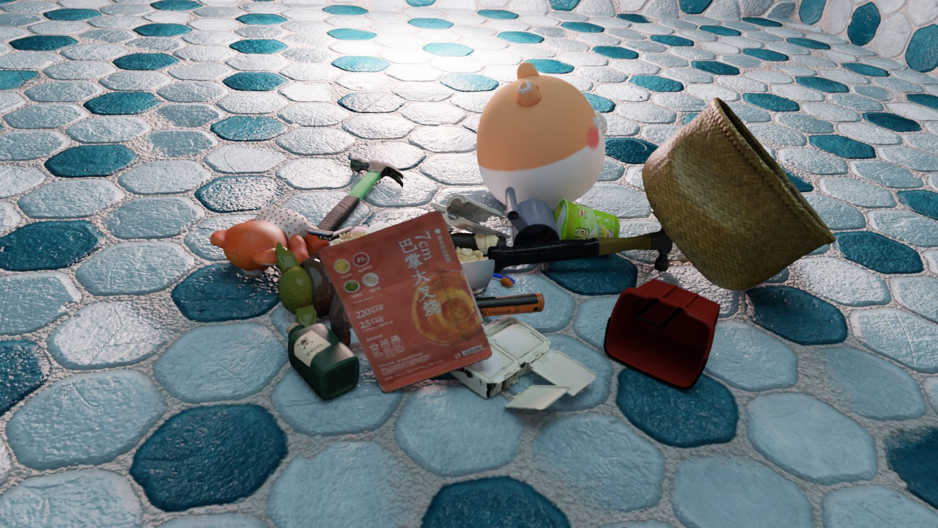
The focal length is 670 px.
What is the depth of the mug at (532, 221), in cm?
121.8
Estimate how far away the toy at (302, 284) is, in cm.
103.8
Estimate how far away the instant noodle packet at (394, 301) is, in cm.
87.6
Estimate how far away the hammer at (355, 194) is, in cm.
132.6
